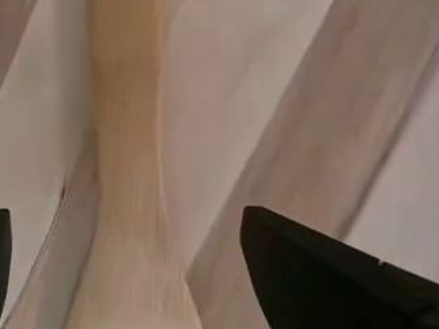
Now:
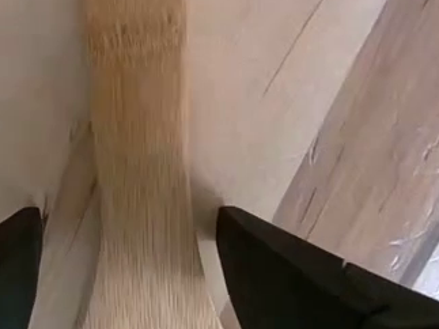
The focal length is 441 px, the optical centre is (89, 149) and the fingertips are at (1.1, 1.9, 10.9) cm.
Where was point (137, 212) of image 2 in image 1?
[125, 192]
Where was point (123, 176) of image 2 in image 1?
[116, 166]
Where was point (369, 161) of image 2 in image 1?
[299, 159]
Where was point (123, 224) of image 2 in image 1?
[114, 201]
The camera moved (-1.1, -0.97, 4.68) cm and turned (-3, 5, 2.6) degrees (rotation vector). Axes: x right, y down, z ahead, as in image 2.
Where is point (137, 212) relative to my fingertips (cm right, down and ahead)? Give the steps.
Same point in image 1: (125, 192)
Lens distortion: small
Without the rotation = (125, 192) rotated by (3, -5, -2.6) degrees = (88, 168)
Shift in x = 88 − 137 = -49 px
Pixels from centre = 88 − 89 = -1 px
Depth = (focal length × move right − pixels from centre × move ahead) ÷ shift = (441 × (-1.1) − (-1) × 4.68) ÷ (-49) = (-485.1 − (-4.68)) ÷ (-49) = -480.42 ÷ (-49) = 9.8 cm
Right of the camera = (x − centre x) × depth ÷ focal length = (137 − 89) × 9.8 ÷ 441 = 1.1 cm
Down from the camera = (y − centre y) × depth ÷ focal length = (212 − 149) × 9.8 ÷ 441 = 1.4 cm
Offset = (right, down, depth) − fingertips = (1.1, 1.4, 9.8) − (1.1, 1.9, 10.9) = (0.0, -0.5, -1.1) cm
Between the fingers? yes
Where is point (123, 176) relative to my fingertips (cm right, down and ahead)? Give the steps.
Same point in image 1: (116, 166)
Lens distortion: small
Without the rotation = (116, 166) rotated by (3, -5, -2.6) degrees = (78, 143)
Shift in x = 78 − 123 = -45 px
Pixels from centre = 78 − 89 = -11 px
Depth = (focal length × move right − pixels from centre × move ahead) ÷ shift = (441 × (-1.1) − (-11) × 4.68) ÷ (-45) = (-485.1 − (-51.48)) ÷ (-45) = -433.62 ÷ (-45) = 9.6 cm
Right of the camera = (x − centre x) × depth ÷ focal length = (123 − 89) × 9.6 ÷ 441 = 0.7 cm
Down from the camera = (y − centre y) × depth ÷ focal length = (176 − 149) × 9.6 ÷ 441 = 0.6 cm
Offset = (right, down, depth) − fingertips = (0.7, 0.6, 9.6) − (1.1, 1.9, 10.9) = (-0.4, -1.3, -1.3) cm
Between the fingers? maybe
